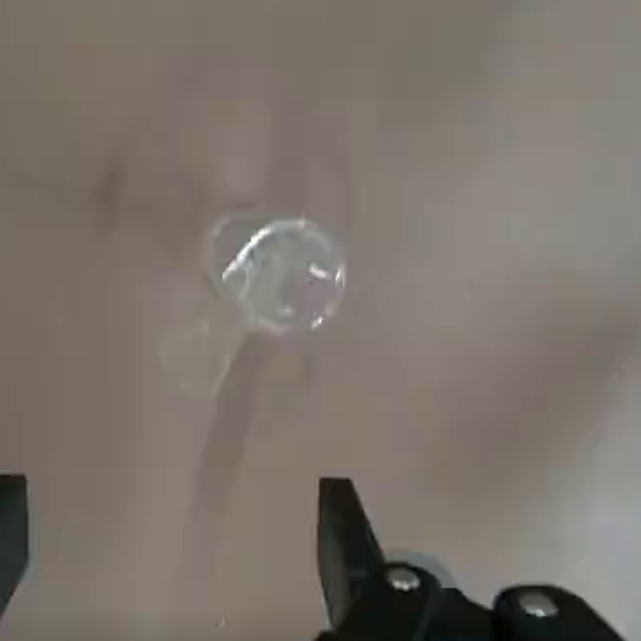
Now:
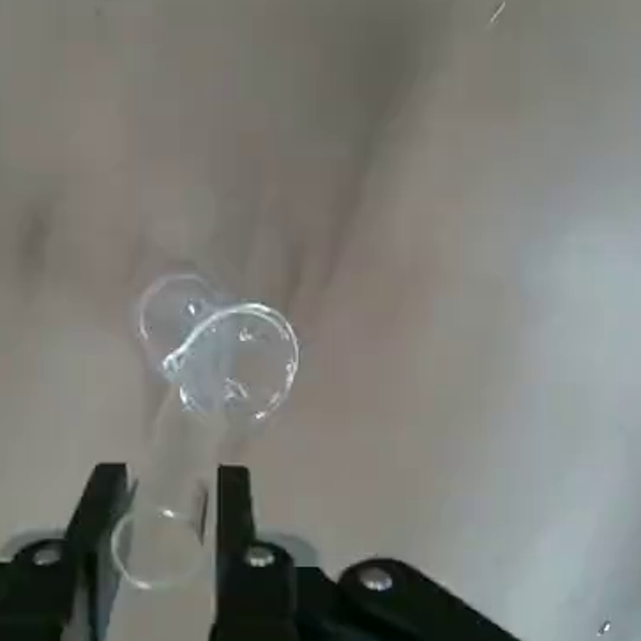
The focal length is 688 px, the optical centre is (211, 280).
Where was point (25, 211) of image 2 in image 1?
[98, 164]
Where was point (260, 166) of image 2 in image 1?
[303, 112]
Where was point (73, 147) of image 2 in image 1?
[134, 106]
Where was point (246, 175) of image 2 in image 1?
[290, 121]
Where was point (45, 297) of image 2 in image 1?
[120, 239]
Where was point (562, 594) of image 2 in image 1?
out of view
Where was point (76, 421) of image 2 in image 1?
[155, 351]
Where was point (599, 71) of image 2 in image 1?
out of view
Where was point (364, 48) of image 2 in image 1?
out of view
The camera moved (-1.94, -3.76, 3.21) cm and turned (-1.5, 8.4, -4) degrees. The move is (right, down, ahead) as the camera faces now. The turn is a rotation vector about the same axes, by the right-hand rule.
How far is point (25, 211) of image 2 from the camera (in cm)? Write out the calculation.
Same point in image 1: (98, 164)
Lens distortion: small
With the camera's turn undone = (98, 164) rotated by (1.5, -8.4, 4) degrees = (0, 129)
Disparity in y = 129 - 211 = -82 px
Pixels from centre = 129 - 280 = -151 px
Depth = (focal length * move down - pixels from centre * move ahead) / disparity = (688 * (-3.76) - (-151) * 3.21) / (-82) = (-2586.88 - (-484.71)) / (-82) = -2102.17 / (-82) = 25.6 cm
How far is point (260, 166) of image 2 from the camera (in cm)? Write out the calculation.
Same point in image 1: (303, 112)
Lens distortion: small
With the camera's turn undone = (303, 112) rotated by (1.5, -8.4, 4) degrees = (214, 98)
Disparity in y = 98 - 166 = -68 px
Pixels from centre = 98 - 280 = -182 px
Depth = (focal length * move down - pixels from centre * move ahead) / disparity = (688 * (-3.76) - (-182) * 3.21) / (-68) = (-2586.88 - (-584.22)) / (-68) = -2002.66 / (-68) = 29.5 cm
